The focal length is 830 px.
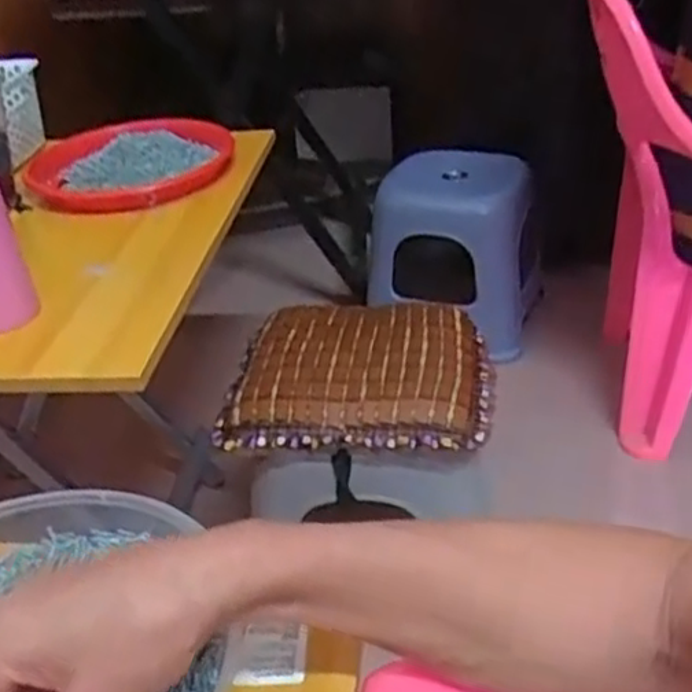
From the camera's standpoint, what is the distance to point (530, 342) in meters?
1.721

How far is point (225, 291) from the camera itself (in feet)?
6.234

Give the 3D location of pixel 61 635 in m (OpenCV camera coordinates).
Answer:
(-0.115, 0.116, 0.336)

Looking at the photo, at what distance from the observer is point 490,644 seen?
1.260 feet

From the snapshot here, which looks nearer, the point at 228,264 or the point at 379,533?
the point at 379,533

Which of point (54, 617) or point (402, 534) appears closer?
point (54, 617)

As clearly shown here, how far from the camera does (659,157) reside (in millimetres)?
1060

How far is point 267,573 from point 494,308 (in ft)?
4.404

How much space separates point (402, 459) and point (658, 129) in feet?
1.738

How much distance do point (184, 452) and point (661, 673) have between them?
1.046 m

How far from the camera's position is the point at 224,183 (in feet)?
3.405

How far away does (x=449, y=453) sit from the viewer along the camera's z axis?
0.883 meters

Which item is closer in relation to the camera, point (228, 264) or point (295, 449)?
point (295, 449)

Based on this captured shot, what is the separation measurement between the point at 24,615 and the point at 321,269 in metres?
1.639

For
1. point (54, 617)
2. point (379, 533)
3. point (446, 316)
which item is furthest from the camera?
point (446, 316)

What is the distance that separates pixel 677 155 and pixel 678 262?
0.550ft

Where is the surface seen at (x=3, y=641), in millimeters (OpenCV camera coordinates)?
(-138, 119, 336)

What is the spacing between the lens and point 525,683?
388 millimetres

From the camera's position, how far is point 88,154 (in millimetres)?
1075

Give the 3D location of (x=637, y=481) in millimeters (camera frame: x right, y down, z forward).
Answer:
(468, 217, 1328)

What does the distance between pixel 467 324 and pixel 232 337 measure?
656 millimetres

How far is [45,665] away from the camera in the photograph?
1.104ft

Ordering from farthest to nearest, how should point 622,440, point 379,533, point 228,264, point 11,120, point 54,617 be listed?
point 228,264 → point 622,440 → point 11,120 → point 379,533 → point 54,617
